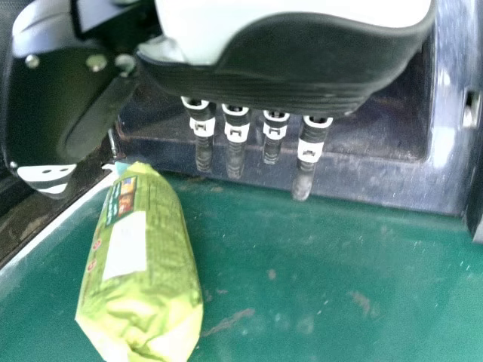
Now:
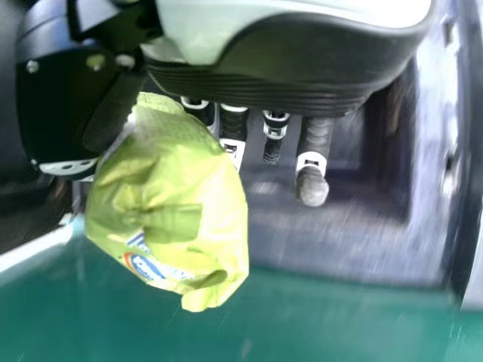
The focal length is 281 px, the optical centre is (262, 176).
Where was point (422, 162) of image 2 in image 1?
[442, 97]
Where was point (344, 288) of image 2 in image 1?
[364, 214]
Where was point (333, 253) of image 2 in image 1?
[355, 181]
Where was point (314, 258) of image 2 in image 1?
[336, 185]
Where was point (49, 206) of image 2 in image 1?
[90, 158]
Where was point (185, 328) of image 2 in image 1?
[223, 257]
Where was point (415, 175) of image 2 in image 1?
[434, 109]
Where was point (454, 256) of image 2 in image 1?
[471, 190]
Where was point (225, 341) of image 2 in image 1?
[256, 267]
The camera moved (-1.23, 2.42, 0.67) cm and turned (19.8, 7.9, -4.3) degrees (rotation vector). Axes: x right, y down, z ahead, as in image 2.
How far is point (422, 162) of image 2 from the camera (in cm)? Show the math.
In image 1: (442, 97)
Lens distortion: too large to triangulate
Estimated depth ~ 16.9 cm
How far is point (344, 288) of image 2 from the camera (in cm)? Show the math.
In image 1: (364, 214)
Lens distortion: too large to triangulate
Estimated depth ~ 18.5 cm
